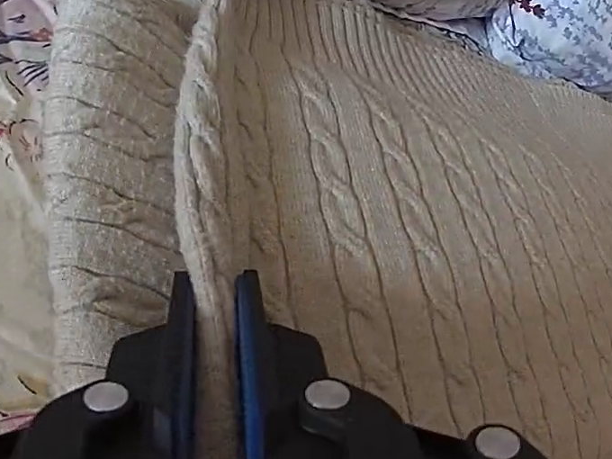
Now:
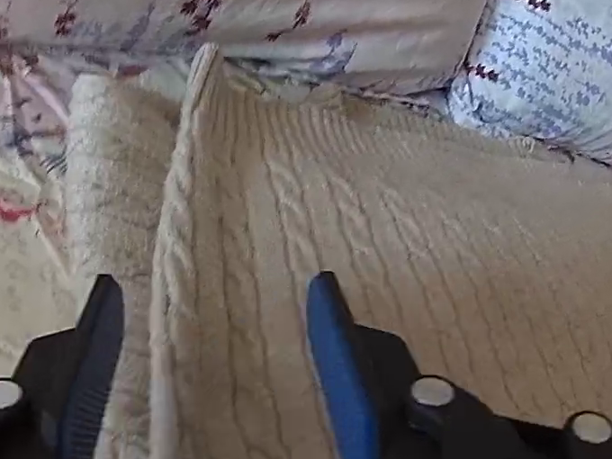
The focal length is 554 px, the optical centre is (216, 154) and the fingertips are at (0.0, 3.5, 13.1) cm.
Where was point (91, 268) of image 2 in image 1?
[73, 209]
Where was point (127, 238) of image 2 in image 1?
[118, 173]
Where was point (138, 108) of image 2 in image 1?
[141, 8]
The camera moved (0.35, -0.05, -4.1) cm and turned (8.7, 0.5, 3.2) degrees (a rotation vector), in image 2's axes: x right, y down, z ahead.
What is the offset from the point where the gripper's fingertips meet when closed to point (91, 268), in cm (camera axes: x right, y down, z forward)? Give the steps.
Match in image 1: (73, 209)
Lens distortion: small
With the camera's turn undone = (73, 209) rotated by (-8.7, -0.5, -3.2) degrees = (69, 305)
Shift in y = 305 - 268 = 37 px
Pixels from centre = 305 - 154 = 151 px
Depth = (focal length * move down - pixels from centre * move ahead) / shift = (554 * (-0.05) - 151 * (-4.1)) / 37 = (-27.7 - (-619.1)) / 37 = 591.4 / 37 = 16.0 cm
Right of the camera = (x - centre x) * depth / focal length = (91 - 216) * 16.0 / 554 = -3.6 cm
Down from the camera = (y - centre y) * depth / focal length = (268 - 154) * 16.0 / 554 = 3.3 cm
Offset = (right, down, depth) - fingertips = (-3.6, 3.3, 16.0) - (0.0, 3.5, 13.1) = (-3.6, -0.2, 2.9) cm
If I closed now, would that point be between the fingertips? no
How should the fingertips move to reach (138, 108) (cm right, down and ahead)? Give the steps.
Match in image 1: (141, 8)
Lens distortion: small
With the camera's turn undone = (141, 8) rotated by (-8.7, -0.5, -3.2) degrees = (133, 99)
Shift in y = 99 - 108 = -9 px, too small to triangulate
Estimated depth ≈ 21.8 cm
Right of the camera = (x - centre x) * depth / focal length = (138 - 216) * 21.8 / 554 = -3.1 cm
Down from the camera = (y - centre y) * depth / focal length = (108 - 154) * 21.8 / 554 = -1.8 cm
Offset = (right, down, depth) - fingertips = (-3.1, -1.8, 21.8) - (0.0, 3.5, 13.1) = (-3.1, -5.3, 8.7) cm
If I closed now, would that point be between the fingertips? no
